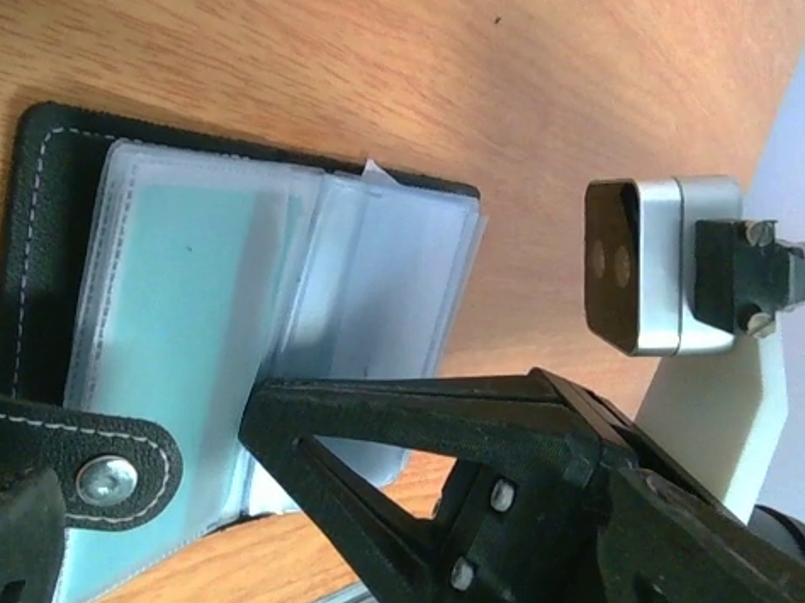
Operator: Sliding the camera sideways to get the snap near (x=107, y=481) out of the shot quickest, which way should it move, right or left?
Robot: right
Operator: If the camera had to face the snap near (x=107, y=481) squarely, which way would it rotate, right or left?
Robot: left
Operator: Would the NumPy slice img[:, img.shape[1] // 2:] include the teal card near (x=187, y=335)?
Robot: no
